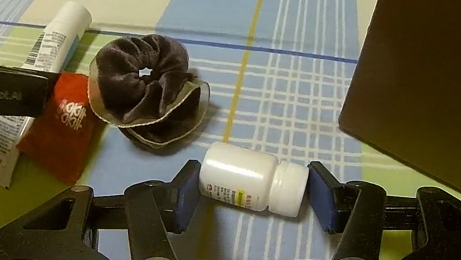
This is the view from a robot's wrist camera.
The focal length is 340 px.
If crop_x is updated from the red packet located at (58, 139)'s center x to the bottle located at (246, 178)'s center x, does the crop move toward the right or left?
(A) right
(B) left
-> A
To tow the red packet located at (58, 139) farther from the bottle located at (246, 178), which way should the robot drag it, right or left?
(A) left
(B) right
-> A
